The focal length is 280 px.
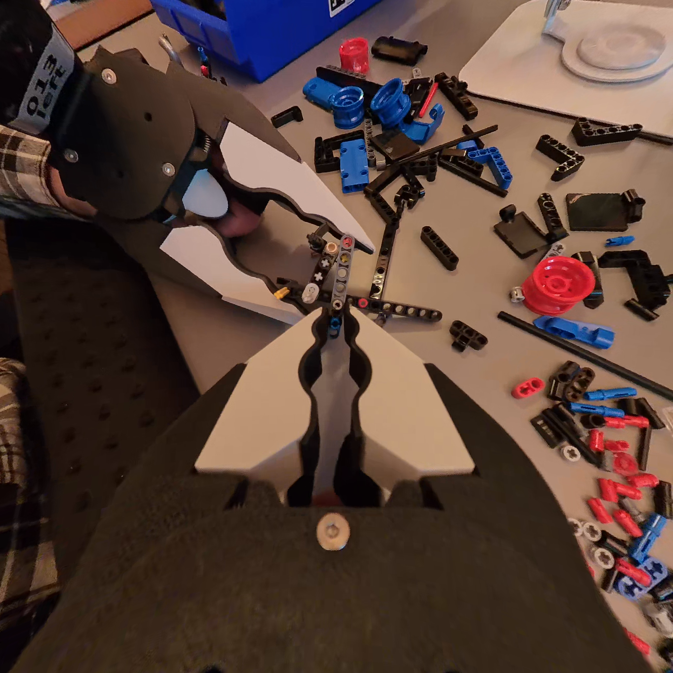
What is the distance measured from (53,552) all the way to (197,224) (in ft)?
0.668

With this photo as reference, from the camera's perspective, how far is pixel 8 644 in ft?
0.443

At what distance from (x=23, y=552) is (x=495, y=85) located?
482mm

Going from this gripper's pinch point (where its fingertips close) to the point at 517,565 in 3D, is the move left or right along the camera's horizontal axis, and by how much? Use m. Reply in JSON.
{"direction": "right", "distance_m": 0.029}

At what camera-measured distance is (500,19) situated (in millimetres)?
306

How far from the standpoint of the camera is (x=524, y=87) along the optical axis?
0.835 ft

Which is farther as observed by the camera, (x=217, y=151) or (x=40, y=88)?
(x=217, y=151)

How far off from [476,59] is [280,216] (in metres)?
0.256

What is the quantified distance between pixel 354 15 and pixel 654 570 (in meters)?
0.563

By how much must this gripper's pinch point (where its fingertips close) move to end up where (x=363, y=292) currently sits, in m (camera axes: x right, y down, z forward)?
(0.019, -0.017, 0.054)

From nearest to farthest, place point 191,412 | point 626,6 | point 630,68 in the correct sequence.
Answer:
point 191,412 → point 630,68 → point 626,6

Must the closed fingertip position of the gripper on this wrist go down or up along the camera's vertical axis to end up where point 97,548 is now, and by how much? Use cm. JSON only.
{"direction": "down", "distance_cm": 5.3}

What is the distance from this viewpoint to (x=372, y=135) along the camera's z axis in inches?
10.12

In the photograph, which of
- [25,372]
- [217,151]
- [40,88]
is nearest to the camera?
[40,88]

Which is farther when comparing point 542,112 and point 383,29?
point 383,29

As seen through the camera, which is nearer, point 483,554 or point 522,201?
point 483,554

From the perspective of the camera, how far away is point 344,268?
0.151 metres

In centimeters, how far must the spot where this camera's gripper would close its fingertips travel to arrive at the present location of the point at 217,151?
11.0

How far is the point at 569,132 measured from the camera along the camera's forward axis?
0.757 feet

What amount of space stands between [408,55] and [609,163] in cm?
22.3

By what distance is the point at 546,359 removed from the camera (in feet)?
0.551

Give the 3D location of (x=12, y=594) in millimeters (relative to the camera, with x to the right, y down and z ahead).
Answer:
(-163, 130, 142)

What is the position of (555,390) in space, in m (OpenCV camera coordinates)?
(0.120, 0.029, 0.154)

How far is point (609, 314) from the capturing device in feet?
0.563

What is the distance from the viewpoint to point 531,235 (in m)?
0.197

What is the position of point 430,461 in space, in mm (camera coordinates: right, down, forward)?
(22, 29, 65)

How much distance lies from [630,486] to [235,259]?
23.6 centimetres
